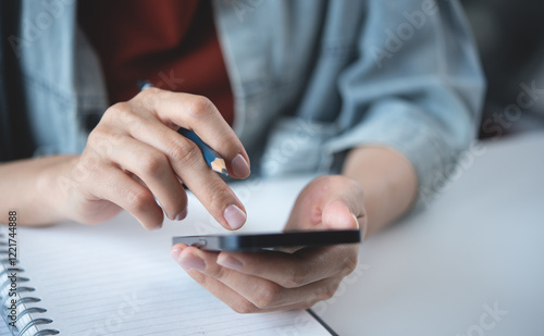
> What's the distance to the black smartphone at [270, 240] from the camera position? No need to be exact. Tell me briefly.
Estimated at 52 cm.
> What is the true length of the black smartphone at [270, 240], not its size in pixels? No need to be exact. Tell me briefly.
13 cm or so.
